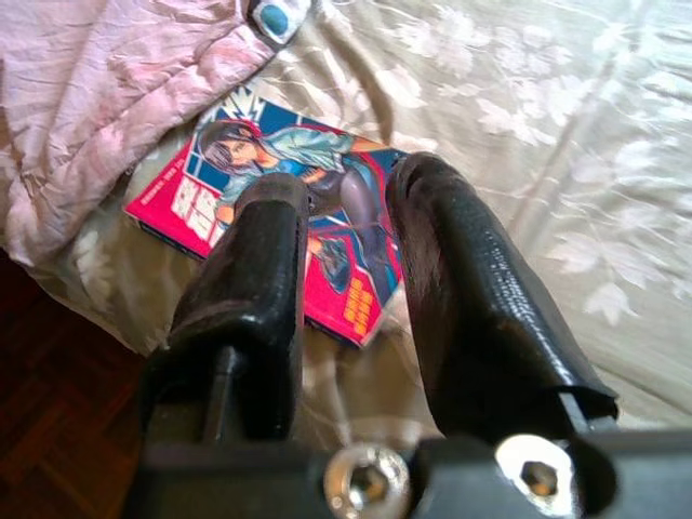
the spot at pixel x=117, y=191 vs the spot at pixel x=517, y=16 farther - the spot at pixel x=517, y=16
depth to the spot at pixel x=343, y=174 - 34.3 cm
range to the spot at pixel x=668, y=394 - 26.8 cm
